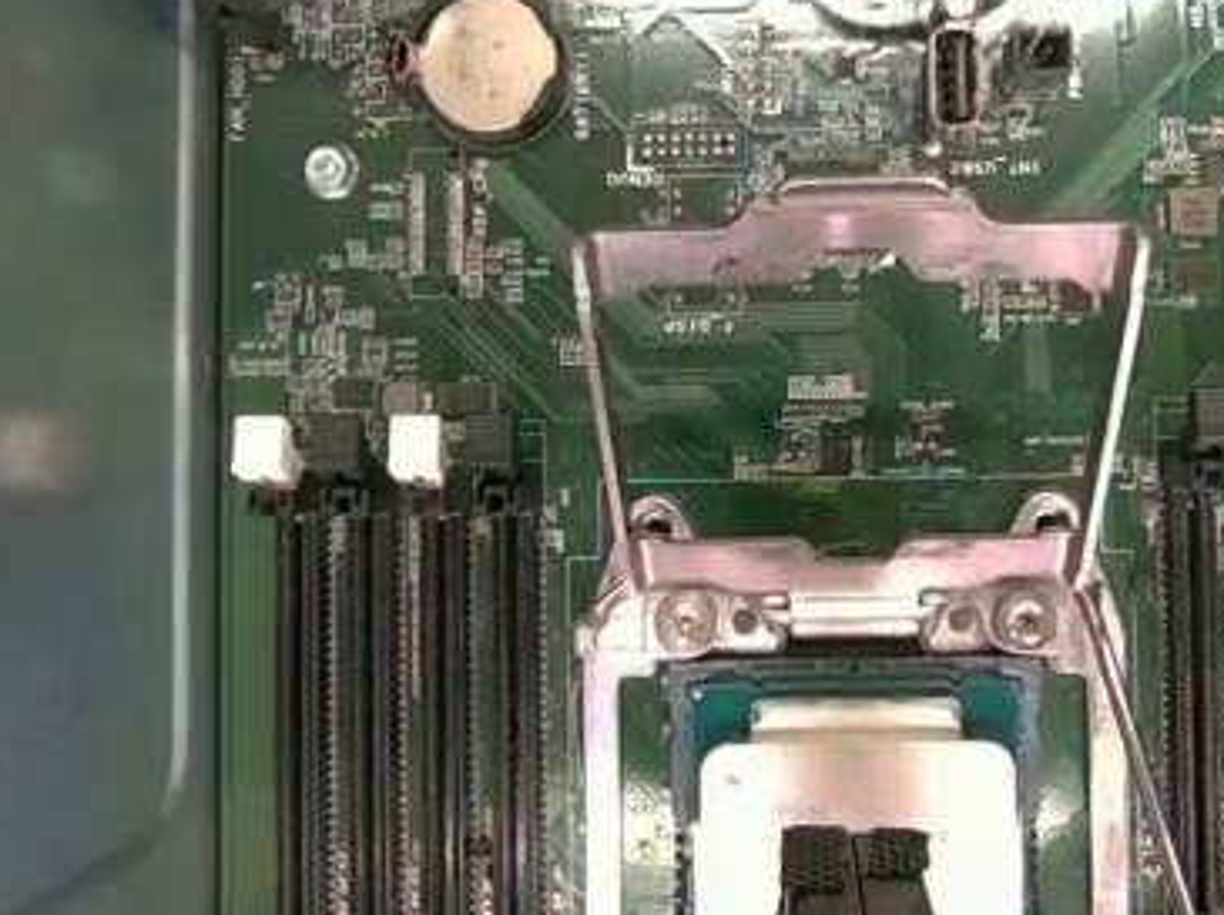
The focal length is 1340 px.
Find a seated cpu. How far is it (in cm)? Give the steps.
Pixel: (856, 769)
Endpoints: (689, 828), (1021, 824)
Apparent size = sqrt((1021 - 689)^2 + (828 - 824)^2) = 332 px
Physical size: about 4.4 cm
Distance from the camera = focal length * physical size / apparent size = 1340 * 4.4 / 332 = 17.8 cm
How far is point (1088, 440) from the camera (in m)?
0.188
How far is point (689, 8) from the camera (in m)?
0.192
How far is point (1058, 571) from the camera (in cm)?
18.3
